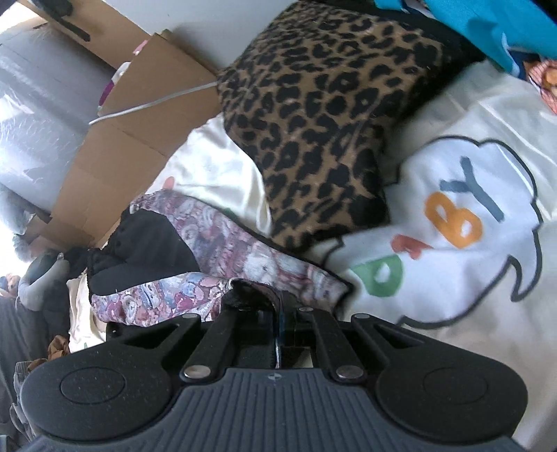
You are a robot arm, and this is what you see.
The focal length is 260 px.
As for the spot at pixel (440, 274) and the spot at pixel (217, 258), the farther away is the spot at pixel (217, 258).
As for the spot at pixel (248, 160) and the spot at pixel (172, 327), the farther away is the spot at pixel (248, 160).
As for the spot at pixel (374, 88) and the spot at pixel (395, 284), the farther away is the spot at pixel (374, 88).
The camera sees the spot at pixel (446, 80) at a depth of 159 mm.
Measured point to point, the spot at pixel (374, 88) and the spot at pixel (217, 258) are 212 mm apart.
